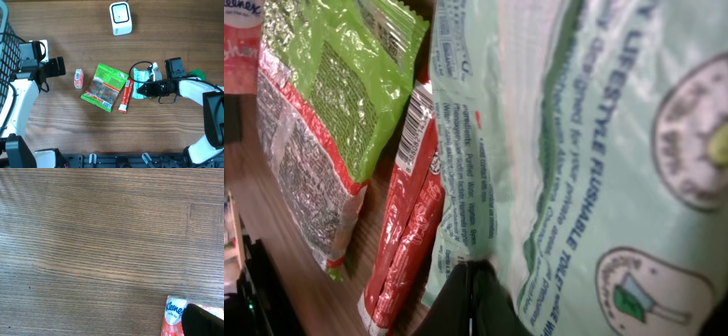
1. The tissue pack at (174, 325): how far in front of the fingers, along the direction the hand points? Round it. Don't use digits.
six centimetres
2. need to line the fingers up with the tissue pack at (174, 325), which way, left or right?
right
